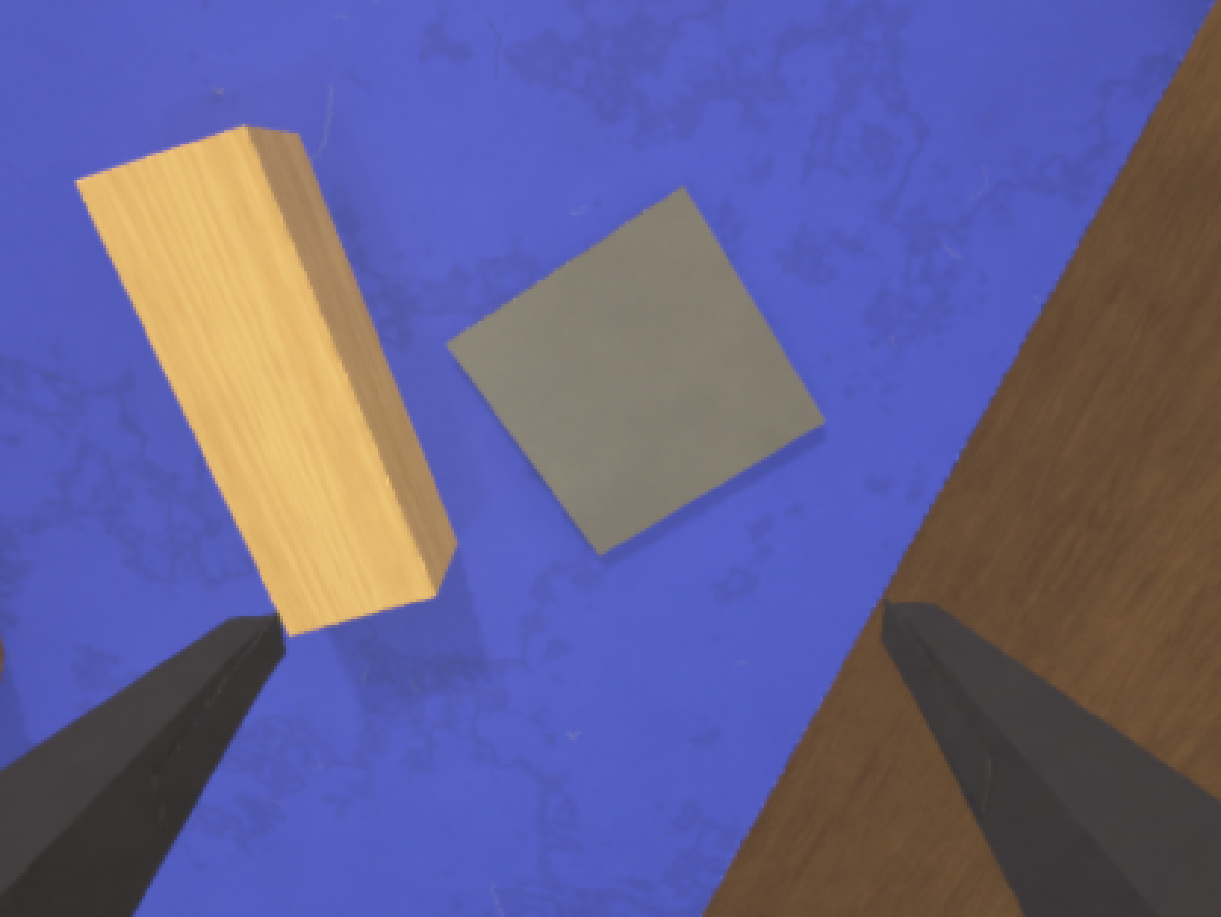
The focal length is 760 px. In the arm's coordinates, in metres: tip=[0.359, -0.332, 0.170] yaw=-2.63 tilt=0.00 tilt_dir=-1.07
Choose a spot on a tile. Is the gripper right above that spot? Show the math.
Tile: pixel (638, 375)
Where the gripper would land: (594, 406)
Offset right in the picture ~ 0.014 m
Offset up in the picture ~ 0.008 m
Picture right, in the arm's axes = (cos(yaw), sin(yaw)) = (cos(-2.63), sin(-2.63)) = (-0.872, -0.490)
Picture up, in the arm's axes = (-sin(yaw), cos(yaw)) = (0.490, -0.872)
Move = offset right * picture right + offset up * picture up = 0.014 * (-0.872, -0.490) + 0.008 * (0.490, -0.872) = (-0.008, -0.014) m
Goal = tip + move = (0.359, -0.332) + (-0.008, -0.014) = (0.351, -0.346) m
Distance to move = sqrt((-0.008)**2 + (-0.014)**2) = 0.016 m
Lined up (within 0.02 m)? 0.016 < 0.02, so yes
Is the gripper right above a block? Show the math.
Block: pixel (278, 370)
Where the gripper would land: (594, 406)
Offset right in the picture ~ -0.081 m
Offset up in the picture ~ 0.020 m
Picture right, in the arm's axes = (cos(yaw), sin(yaw)) = (cos(-2.63), sin(-2.63)) = (-0.872, -0.490)
Picture up, in the arm's axes = (-sin(yaw), cos(yaw)) = (0.490, -0.872)
Move = offset right * picture right + offset up * picture up = -0.081 * (-0.872, -0.490) + 0.020 * (0.490, -0.872) = (0.080, 0.022) m
Goal = tip + move = (0.359, -0.332) + (0.080, 0.022) = (0.439, -0.310) m
Distance to move = sqrt(0.080**2 + 0.022**2) = 0.083 m
Lined up (within 0.02 m)? 0.083 >= 0.02, so no
